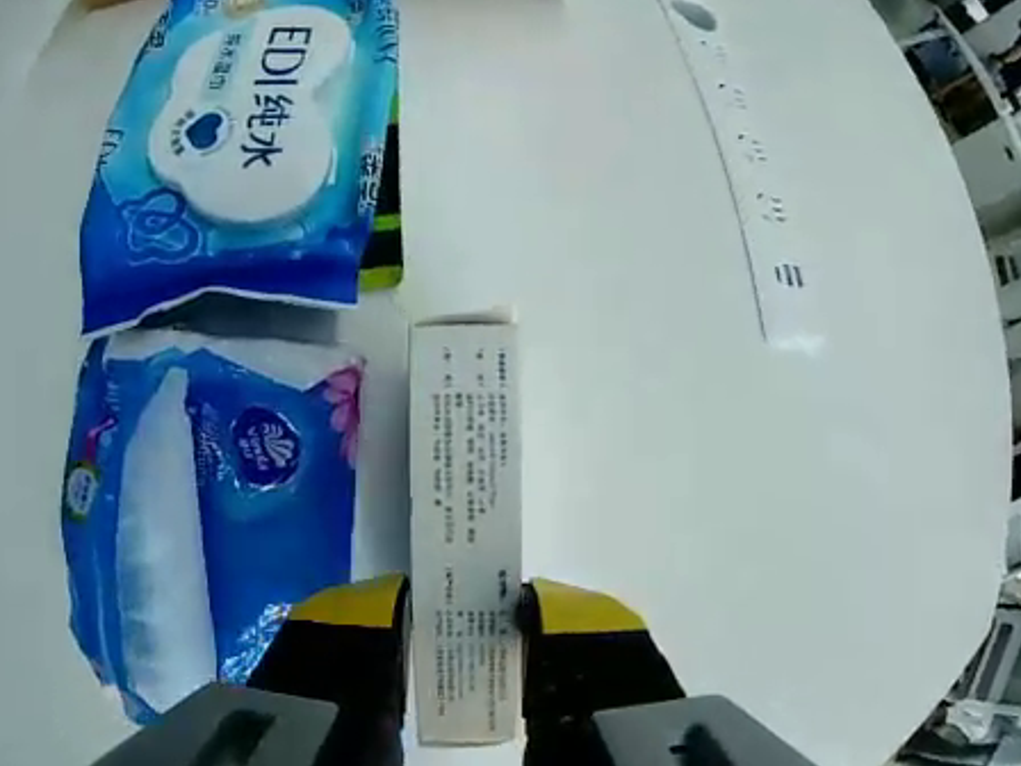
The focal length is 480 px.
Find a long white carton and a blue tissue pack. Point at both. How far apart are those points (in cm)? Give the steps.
Long white carton: at (468, 523), depth ~ 11.0 cm
Blue tissue pack: at (208, 509), depth ~ 9.7 cm
Offset across the image ~ 6.1 cm
Depth offset = 11.0 - 9.7 = 1.3 cm
Straight-line distance = sqrt(offset across the image**2 + depth offset**2) = sqrt(6.1**2 + 1.3**2) = 6.2 cm
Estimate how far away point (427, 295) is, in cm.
18.4
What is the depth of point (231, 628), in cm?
9.2
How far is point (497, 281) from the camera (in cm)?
19.1
